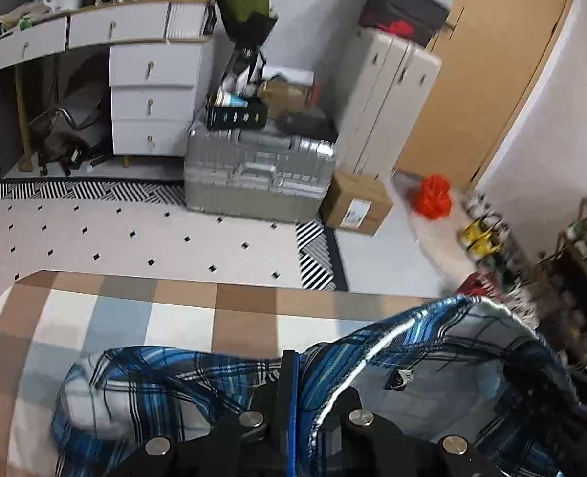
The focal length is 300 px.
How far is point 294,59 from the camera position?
1.222 meters

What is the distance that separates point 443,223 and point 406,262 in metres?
0.414

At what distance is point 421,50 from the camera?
0.819 meters

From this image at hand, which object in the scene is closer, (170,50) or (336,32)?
(170,50)

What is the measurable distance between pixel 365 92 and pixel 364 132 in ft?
0.535

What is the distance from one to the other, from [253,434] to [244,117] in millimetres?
882

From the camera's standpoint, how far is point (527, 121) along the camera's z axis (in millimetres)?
1292

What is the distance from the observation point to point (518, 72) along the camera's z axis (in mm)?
1140

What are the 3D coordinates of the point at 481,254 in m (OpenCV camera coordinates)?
(0.849, 0.045, 1.178)

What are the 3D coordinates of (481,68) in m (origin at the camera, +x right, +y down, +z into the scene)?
(0.963, -0.954, 1.181)

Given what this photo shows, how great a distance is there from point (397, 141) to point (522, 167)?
0.938 metres

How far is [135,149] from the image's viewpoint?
1034mm

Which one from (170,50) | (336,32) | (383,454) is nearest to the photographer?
(383,454)

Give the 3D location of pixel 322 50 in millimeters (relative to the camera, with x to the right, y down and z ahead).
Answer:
(121, -878, 1189)

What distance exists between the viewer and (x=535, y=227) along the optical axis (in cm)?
122.4

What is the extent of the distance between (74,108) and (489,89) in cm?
198.6

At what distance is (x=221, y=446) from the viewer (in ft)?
0.189

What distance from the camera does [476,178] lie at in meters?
1.686

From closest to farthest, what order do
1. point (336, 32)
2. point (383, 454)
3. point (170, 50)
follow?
point (383, 454) < point (170, 50) < point (336, 32)

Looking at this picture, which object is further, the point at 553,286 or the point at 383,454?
the point at 553,286

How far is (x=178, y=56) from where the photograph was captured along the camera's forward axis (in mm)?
804

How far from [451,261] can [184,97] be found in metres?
1.199

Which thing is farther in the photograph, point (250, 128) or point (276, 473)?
point (250, 128)
